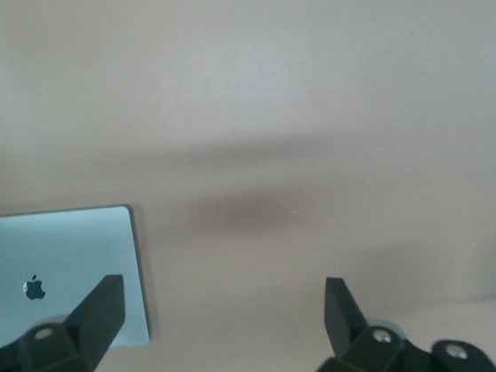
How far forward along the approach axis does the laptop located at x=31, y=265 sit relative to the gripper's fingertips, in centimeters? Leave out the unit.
31.1
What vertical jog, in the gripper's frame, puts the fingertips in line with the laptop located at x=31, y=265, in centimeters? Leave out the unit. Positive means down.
12.7
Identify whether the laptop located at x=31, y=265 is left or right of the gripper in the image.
left
